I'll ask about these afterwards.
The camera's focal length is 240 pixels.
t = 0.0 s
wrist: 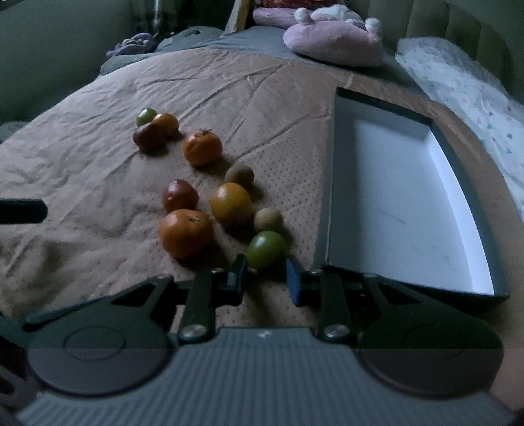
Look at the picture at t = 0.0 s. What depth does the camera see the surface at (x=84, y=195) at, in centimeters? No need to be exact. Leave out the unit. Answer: 19
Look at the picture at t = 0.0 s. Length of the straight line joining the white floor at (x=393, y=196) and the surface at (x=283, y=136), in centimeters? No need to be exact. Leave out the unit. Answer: 14
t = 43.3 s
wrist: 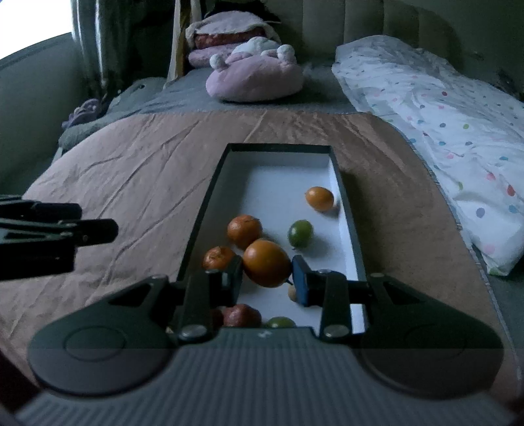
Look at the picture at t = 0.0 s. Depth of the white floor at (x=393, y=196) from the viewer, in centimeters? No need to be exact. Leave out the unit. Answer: 23
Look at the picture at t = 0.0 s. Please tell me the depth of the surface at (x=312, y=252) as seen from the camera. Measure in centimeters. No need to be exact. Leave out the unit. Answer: 18
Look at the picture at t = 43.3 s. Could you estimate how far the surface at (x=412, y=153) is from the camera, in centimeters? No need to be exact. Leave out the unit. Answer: 44
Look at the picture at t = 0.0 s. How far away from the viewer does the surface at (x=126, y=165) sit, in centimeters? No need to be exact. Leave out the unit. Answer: 23
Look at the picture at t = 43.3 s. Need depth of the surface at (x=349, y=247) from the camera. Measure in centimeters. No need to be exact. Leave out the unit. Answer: 26
